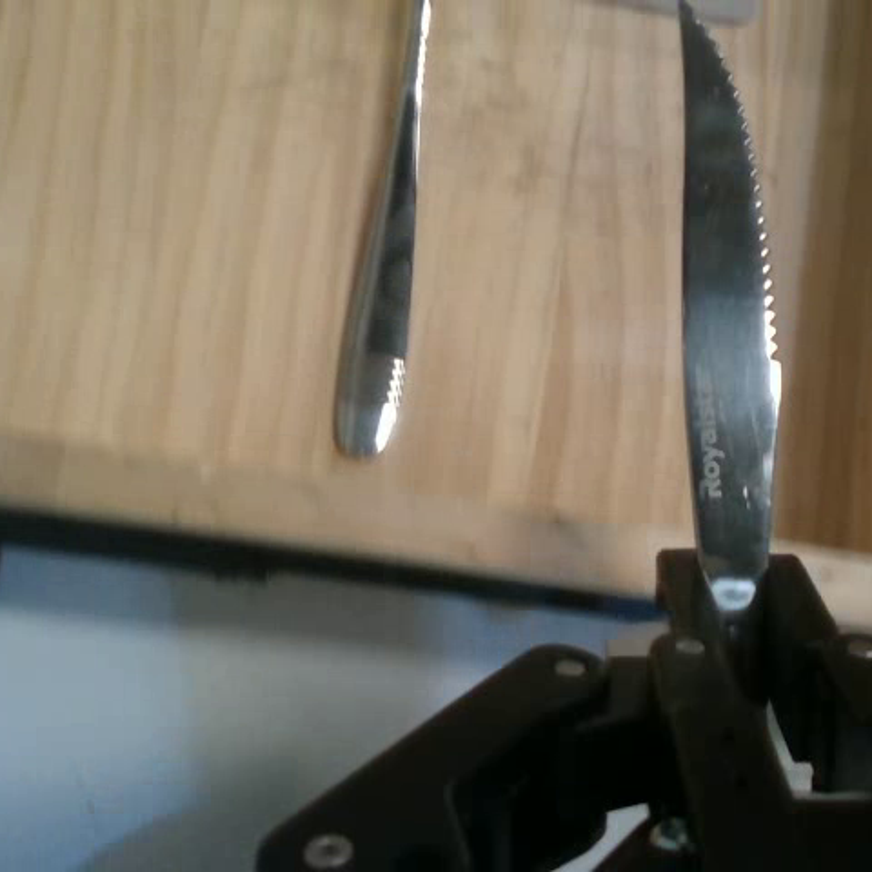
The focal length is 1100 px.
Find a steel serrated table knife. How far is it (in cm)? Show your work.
Location: (731, 367)
Edges: (684, 309), (771, 306)
Span in pixels = sqrt((771 - 684)^2 + (309 - 306)^2) = 87 px
True span: about 1.4 cm
Distance from the camera = focal length * true span / span in pixels = 1100 * 1.4 / 87 = 17.7 cm
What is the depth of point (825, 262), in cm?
37.1
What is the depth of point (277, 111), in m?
0.360
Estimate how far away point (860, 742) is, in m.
0.121
